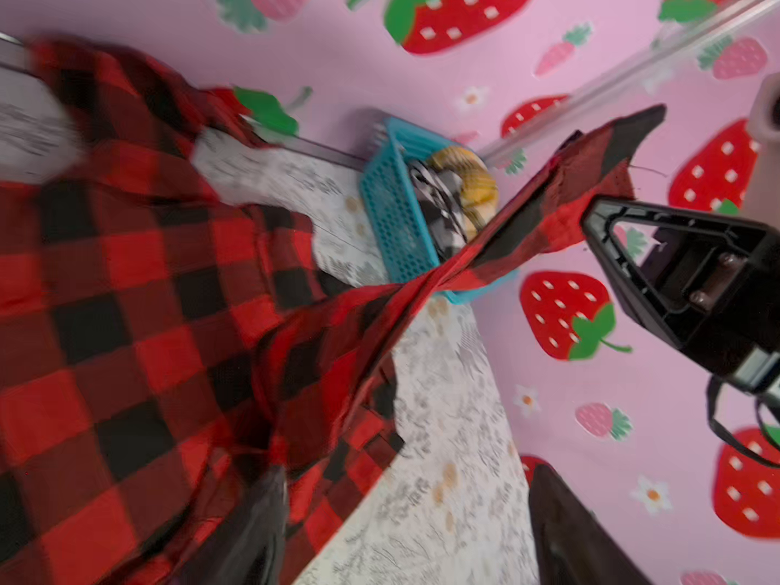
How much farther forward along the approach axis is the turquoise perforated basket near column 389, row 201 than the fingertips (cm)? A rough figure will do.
44
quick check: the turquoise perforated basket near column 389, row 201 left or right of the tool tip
left
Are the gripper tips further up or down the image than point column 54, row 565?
up
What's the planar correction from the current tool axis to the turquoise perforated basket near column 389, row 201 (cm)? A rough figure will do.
left: 3; down: 6
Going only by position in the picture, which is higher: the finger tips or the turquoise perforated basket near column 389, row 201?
the turquoise perforated basket near column 389, row 201
